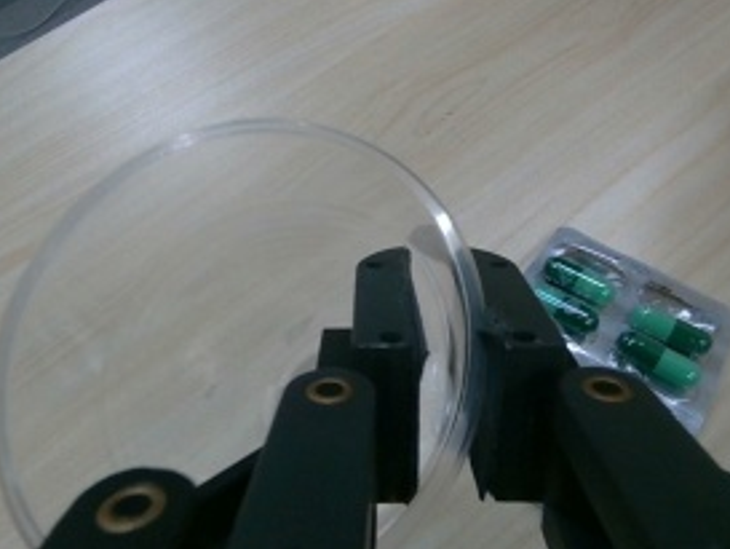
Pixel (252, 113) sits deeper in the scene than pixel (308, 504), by 17.4 centimetres.
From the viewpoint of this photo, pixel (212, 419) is 17.8 centimetres away.
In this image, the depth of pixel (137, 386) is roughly 18.2 centimetres.
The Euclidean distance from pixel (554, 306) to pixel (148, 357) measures 12.6 centimetres.
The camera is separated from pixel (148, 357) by 18.5 centimetres.
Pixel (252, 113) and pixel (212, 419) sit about 11.8 centimetres from each other.
